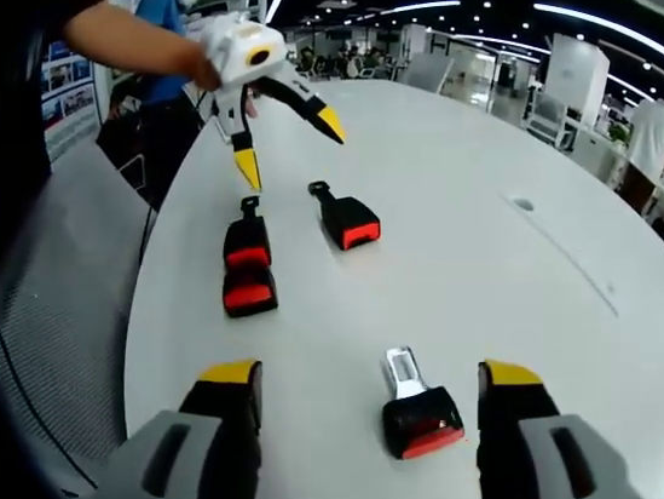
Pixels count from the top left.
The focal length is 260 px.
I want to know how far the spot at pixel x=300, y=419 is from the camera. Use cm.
Approx. 15.8 cm.
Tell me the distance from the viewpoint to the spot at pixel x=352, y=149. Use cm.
Approx. 49.7 cm.
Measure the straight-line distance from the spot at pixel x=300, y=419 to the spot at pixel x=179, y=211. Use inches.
Approx. 14.4 in.
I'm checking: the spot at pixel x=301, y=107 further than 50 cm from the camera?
No.
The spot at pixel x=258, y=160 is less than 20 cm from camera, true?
No.
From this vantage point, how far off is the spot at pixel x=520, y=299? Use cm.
Approx. 21.5 cm.
